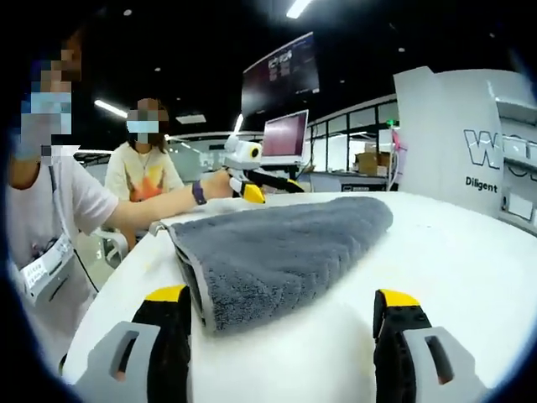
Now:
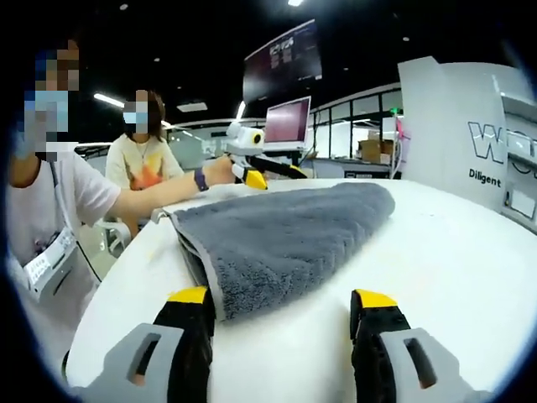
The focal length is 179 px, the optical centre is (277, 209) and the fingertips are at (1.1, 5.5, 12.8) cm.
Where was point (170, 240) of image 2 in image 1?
[168, 252]
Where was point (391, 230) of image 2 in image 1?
[388, 243]
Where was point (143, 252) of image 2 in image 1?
[140, 263]
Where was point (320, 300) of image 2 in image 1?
[315, 314]
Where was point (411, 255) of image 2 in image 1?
[408, 268]
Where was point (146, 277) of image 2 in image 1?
[142, 288]
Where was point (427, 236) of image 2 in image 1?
[424, 248]
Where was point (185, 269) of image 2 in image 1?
[182, 282]
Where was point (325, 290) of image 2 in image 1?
[318, 305]
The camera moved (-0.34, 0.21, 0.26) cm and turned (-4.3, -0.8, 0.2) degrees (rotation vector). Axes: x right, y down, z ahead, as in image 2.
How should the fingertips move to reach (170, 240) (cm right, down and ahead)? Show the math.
In image 1: (168, 252)
Lens distortion: too large to triangulate
Estimated depth ≈ 22.2 cm
Right of the camera ≈ -15.4 cm
Down from the camera ≈ 4.5 cm
From the fingertips = (right, down, depth) - fingertips = (-15.4, 4.5, 22.2) - (1.1, 5.5, 12.8) = (-16.5, -1.0, 9.4) cm
If I closed now, would that point be between the fingertips? no
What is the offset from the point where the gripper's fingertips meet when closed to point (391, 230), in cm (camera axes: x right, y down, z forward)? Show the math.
In image 1: (388, 243)
Lens distortion: too large to triangulate
Estimated depth ≈ 25.5 cm
Right of the camera ≈ 19.0 cm
Down from the camera ≈ 3.5 cm
From the fingertips = (right, down, depth) - fingertips = (19.0, 3.5, 25.5) - (1.1, 5.5, 12.8) = (17.9, -2.0, 12.7) cm
If I closed now, would that point be between the fingertips? no
